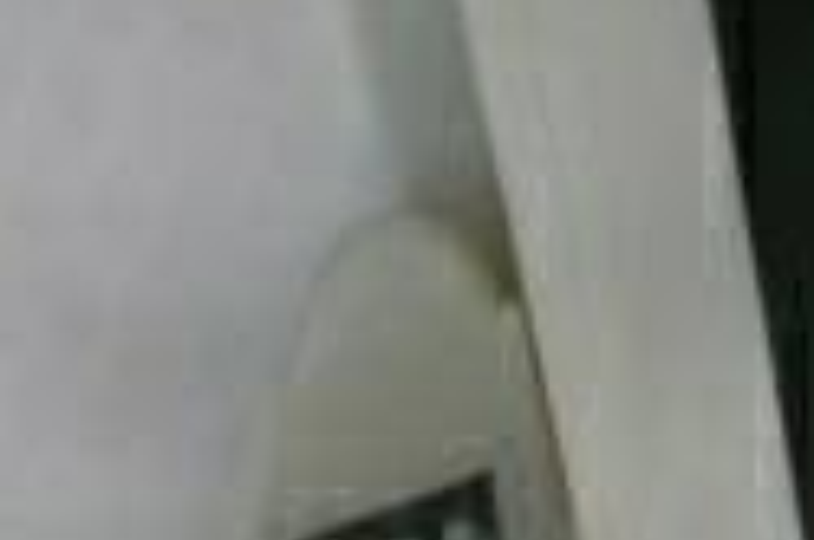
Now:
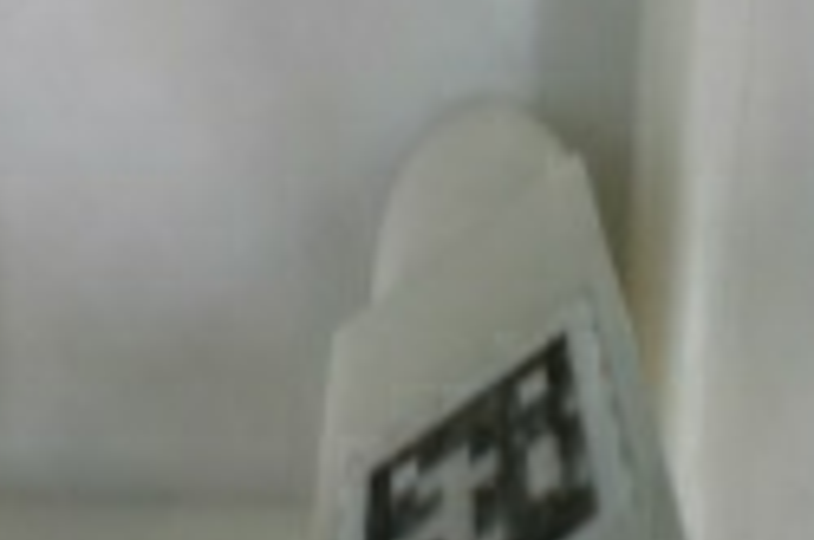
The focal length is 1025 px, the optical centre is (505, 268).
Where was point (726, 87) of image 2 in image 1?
[519, 80]
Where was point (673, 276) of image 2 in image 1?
[525, 278]
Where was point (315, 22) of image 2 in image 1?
[191, 285]
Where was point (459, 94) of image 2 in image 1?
[331, 246]
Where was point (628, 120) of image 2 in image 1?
[486, 148]
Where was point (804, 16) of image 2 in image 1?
out of view
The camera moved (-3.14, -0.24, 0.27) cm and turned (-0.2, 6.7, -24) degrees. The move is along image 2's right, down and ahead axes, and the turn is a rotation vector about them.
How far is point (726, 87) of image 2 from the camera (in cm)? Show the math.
In image 1: (519, 80)
Lens distortion: small, but non-square pixels can throw off triangulation
Depth ≈ 11.4 cm
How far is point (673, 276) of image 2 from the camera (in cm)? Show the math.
In image 1: (525, 278)
Lens distortion: small
Without the rotation = (525, 278) rotated by (0.2, -6.7, 24) degrees = (403, 257)
Disparity in x = 403 - 673 = -270 px
Pixels from centre = 403 - 505 = -102 px
Depth = (focal length × move right - pixels from centre × move ahead) / disparity = (1025 × (-3.14) - (-102) × 0.27) / (-270) = (-3218.5 - (-27.54)) / (-270) = -3190.96 / (-270) = 11.8 cm
